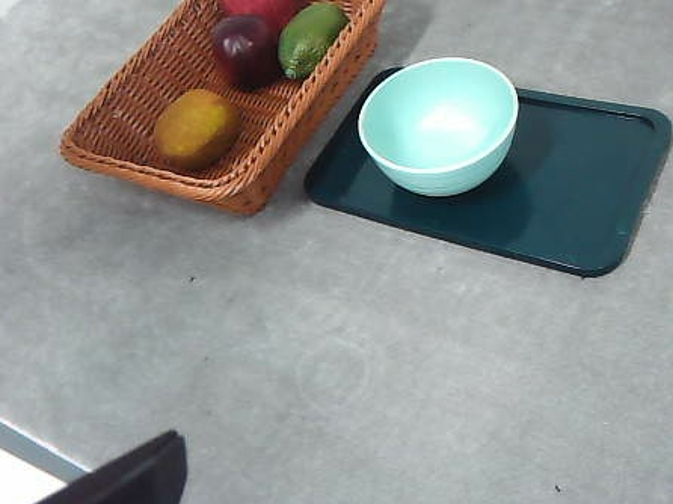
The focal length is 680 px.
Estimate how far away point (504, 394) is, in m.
0.436
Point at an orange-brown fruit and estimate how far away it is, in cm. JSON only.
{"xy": [196, 127], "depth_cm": 54.7}
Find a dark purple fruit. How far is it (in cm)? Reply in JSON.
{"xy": [245, 44], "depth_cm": 59.4}
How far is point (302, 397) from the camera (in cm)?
45.8
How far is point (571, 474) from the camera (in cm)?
39.9
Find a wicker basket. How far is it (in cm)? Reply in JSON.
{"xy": [291, 109], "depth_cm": 53.9}
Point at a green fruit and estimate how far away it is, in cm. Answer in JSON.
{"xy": [313, 35], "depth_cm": 58.7}
